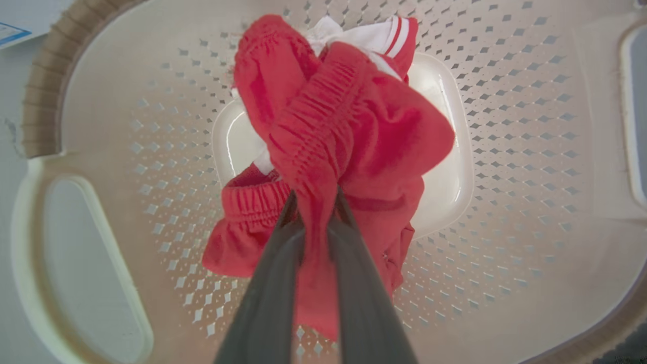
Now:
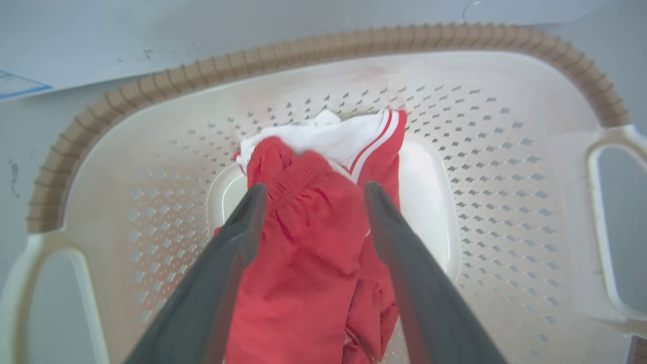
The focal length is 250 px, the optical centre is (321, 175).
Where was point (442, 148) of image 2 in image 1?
[455, 66]
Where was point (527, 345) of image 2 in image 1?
[544, 253]
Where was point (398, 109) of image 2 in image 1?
[408, 16]
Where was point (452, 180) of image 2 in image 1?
[465, 100]
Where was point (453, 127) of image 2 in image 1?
[468, 37]
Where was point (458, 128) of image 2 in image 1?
[473, 38]
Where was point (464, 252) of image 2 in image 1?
[477, 174]
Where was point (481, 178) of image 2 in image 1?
[498, 92]
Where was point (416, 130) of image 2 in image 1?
[427, 47]
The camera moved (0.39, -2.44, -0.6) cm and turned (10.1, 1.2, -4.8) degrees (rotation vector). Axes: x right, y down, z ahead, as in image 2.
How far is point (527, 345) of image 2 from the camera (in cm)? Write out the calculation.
Match in image 1: (544, 253)
Lens distortion: too large to triangulate
Estimated depth ≈ 18.4 cm
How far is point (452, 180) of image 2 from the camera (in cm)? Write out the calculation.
Match in image 1: (465, 100)
Lens distortion: small
Without the rotation = (465, 100) rotated by (-10.1, -1.2, 4.8) degrees = (457, 158)
Parallax in y = 158 − 180 = -22 px
Pixels from centre = 158 − 175 = -17 px
Depth = (focal length × move down − pixels from centre × move ahead) ÷ parallax = (250 × (-2.44) − (-17) × (-0.6)) ÷ (-22) = (-610 − 10.2) ÷ (-22) = -620.2 ÷ (-22) = 28.2 cm
